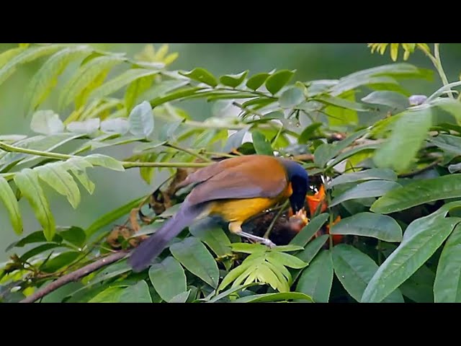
Input: Distance from camera to the bird @ (230,199) minus distance to the tree branch @ (75,275): what is it, in centimetres? No need to be exact. Leave out the unit.
Output: 22
Input: What's the depth of the green leaf @ (409,254) in this frame, in centimetres? No need to be exact. Leave out the unit.
Output: 96
Input: How far from the camera would you say point (74,254) is, in centimetres? No need to be exact. Leave out the unit.
Output: 119
